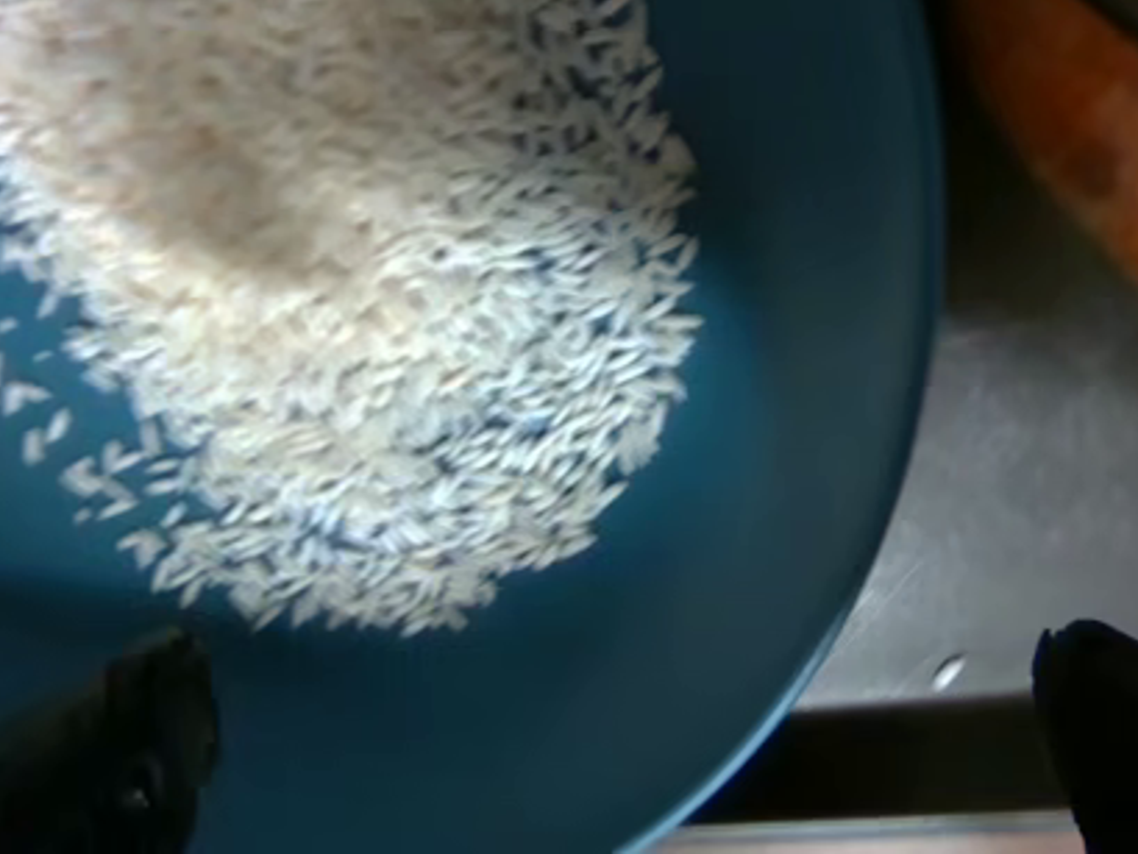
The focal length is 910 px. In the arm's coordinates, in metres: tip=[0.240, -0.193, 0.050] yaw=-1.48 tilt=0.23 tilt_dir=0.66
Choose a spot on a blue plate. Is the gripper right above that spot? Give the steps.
Blue plate: pixel (535, 732)
Going straight down, the gripper lands at: (653, 496)
Error right in the picture ≈ -0.017 m
Error up in the picture ≈ -0.036 m
Picture right, in the arm's axes = (cos(yaw), sin(yaw)) = (cos(-1.48), sin(-1.48)) = (0.091, -0.996)
Picture up, in the arm's axes = (-sin(yaw), cos(yaw)) = (0.996, 0.091)
Move = error right × picture right + error up × picture up = -0.017 × (0.091, -0.996) + (-0.036) × (0.996, 0.091) = (-0.037, 0.014) m
Goal = tip + move = (0.240, -0.193) + (-0.037, 0.014) = (0.203, -0.179) m
Distance to move = √((-0.037)² + 0.014²) = 0.040 m
Lined up (within 0.02 m)? 0.040 ≥ 0.02, so no
